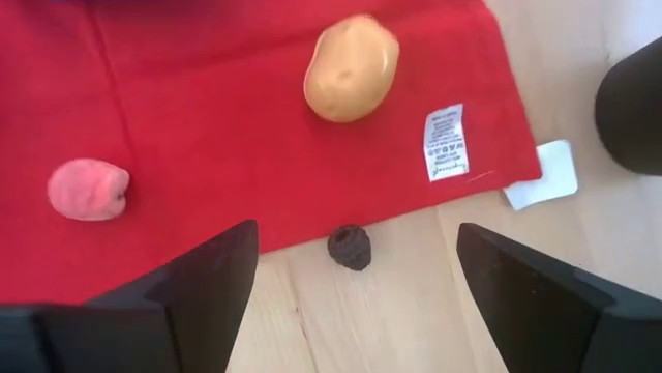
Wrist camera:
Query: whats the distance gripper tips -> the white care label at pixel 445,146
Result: Roughly 11.3 centimeters.
